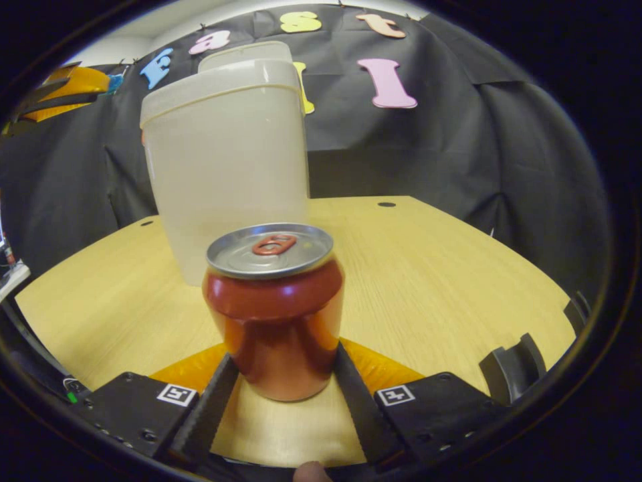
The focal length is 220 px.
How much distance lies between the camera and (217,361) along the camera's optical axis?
9.5cm

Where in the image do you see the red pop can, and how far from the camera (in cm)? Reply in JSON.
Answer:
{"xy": [274, 301], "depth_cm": 7.5}

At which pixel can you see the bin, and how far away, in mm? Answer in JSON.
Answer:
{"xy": [226, 153], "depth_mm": 184}

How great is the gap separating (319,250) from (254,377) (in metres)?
0.093

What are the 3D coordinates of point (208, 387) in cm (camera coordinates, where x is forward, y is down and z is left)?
(6.7, 8.0, 5.0)

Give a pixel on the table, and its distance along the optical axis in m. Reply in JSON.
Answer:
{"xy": [448, 281], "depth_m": 0.241}

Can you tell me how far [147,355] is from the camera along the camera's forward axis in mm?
121

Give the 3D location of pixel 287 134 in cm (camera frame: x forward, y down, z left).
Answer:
(19.0, -12.4, 3.0)

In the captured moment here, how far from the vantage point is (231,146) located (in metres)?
0.181

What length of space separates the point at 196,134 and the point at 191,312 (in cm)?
22.4

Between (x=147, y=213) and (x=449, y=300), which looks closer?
(x=449, y=300)

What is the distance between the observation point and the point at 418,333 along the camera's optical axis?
0.167m

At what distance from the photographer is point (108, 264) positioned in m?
0.296

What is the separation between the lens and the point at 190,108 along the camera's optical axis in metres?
0.152

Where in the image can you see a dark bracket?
[514, 365]

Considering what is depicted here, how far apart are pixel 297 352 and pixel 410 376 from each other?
2.52 inches

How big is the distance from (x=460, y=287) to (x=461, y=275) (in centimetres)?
3.4

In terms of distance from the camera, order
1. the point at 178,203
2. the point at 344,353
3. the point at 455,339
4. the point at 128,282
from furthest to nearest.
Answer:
the point at 128,282 → the point at 178,203 → the point at 455,339 → the point at 344,353

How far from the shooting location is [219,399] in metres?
0.068

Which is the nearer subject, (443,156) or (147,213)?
(443,156)

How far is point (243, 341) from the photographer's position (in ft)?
0.263
